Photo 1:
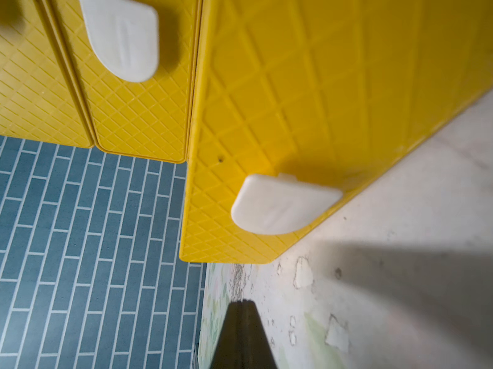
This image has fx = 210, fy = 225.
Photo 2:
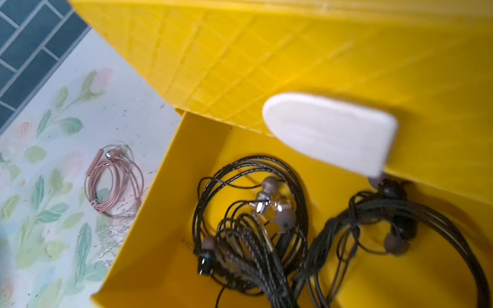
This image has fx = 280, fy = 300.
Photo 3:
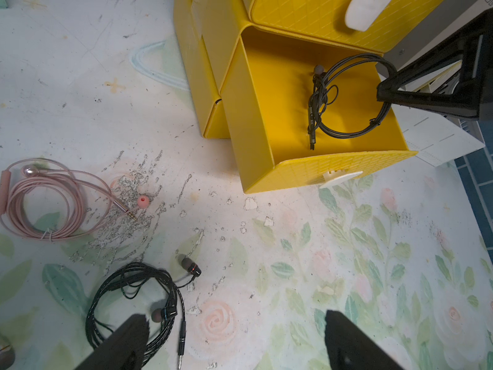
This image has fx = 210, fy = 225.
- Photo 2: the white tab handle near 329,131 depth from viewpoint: 0.08 metres
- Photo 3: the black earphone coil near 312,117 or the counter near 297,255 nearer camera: the black earphone coil
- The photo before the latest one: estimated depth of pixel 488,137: 0.07 metres
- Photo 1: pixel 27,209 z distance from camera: 0.52 metres
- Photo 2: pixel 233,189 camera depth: 0.20 metres
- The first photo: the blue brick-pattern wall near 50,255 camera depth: 0.52 metres
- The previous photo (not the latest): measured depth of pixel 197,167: 0.19 metres
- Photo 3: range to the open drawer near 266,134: 0.16 metres
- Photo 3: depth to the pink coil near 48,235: 0.18 metres
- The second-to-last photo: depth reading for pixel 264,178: 0.19 metres
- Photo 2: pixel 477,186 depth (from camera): 0.09 metres
